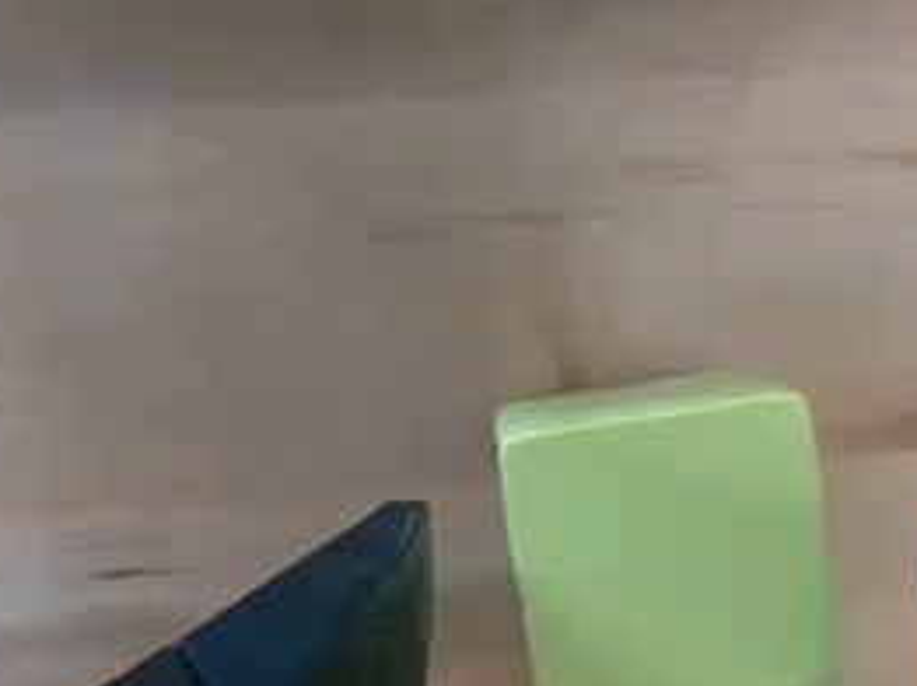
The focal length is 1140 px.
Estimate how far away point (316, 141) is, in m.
0.142
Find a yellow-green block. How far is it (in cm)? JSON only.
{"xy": [659, 474], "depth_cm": 11.3}
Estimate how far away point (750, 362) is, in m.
0.150
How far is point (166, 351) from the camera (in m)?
0.141
